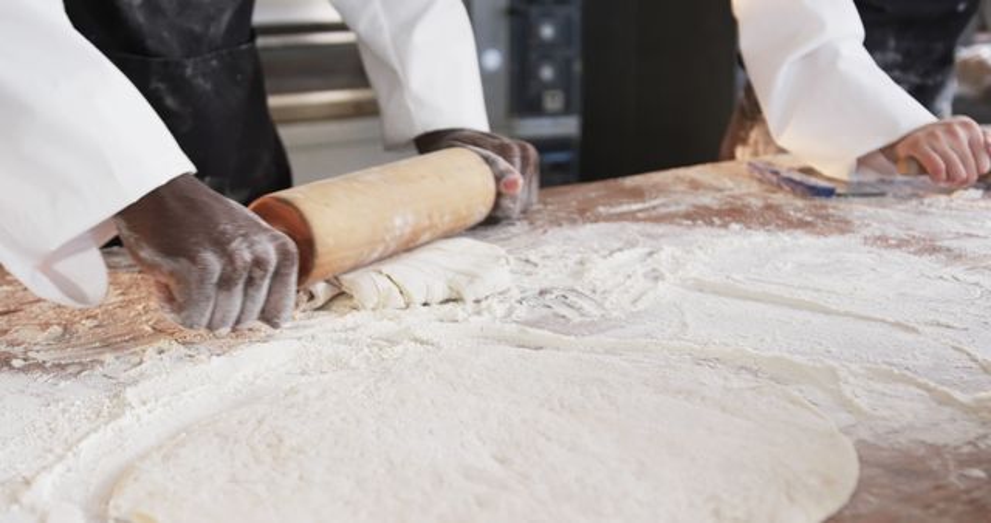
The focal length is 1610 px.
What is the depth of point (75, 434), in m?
1.265
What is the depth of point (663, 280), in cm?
158.1
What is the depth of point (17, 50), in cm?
142.3
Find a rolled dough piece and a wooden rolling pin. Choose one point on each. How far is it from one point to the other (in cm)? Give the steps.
Rolled dough piece: at (423, 277), depth ≈ 154.5 cm
Wooden rolling pin: at (380, 211), depth ≈ 157.0 cm
Difference across the image ≈ 7.8 cm
Depth difference = 157.0 − 154.5 = 2.5 cm
Total distance = √(difference across the image² + depth difference²) = √(7.8² + 2.5²) = 8.2 cm
